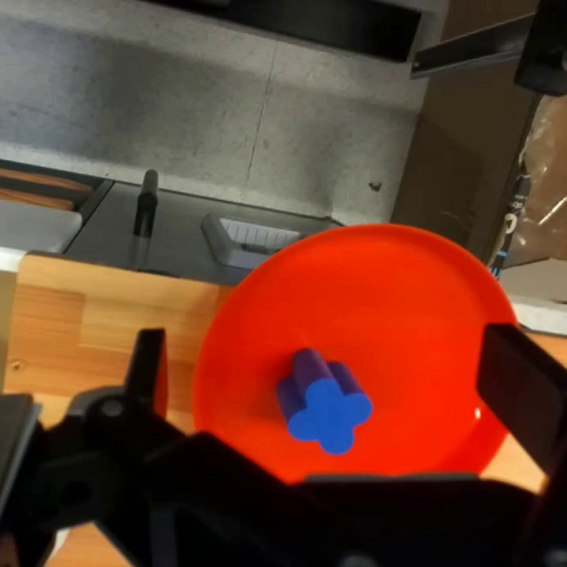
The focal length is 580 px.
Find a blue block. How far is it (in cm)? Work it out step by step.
Pixel: (329, 413)
Edges: (280, 380), (361, 424)
Span in the image = √((361 − 280)² + (424 − 380)²) = 92 px
True span ≈ 5.0 cm
Distance from the camera = focal length × true span / span in the image = 580 × 5.0 / 92 = 31.5 cm
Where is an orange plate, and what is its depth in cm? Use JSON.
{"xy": [393, 300], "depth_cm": 32.1}
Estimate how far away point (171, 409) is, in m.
0.33
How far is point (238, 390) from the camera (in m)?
0.32
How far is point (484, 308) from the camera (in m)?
0.32
